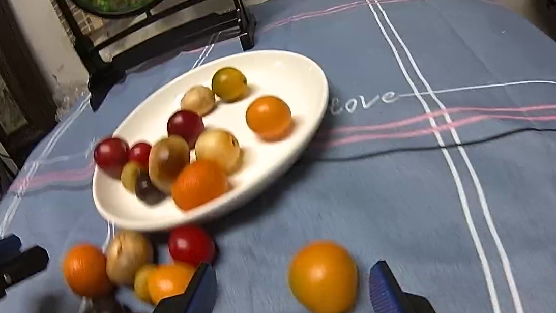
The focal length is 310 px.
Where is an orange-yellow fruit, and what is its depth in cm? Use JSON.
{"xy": [323, 278], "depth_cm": 15.1}
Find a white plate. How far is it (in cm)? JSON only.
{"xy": [289, 76], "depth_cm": 31.8}
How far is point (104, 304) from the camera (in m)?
0.18
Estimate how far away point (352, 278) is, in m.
0.15
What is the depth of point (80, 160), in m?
0.38
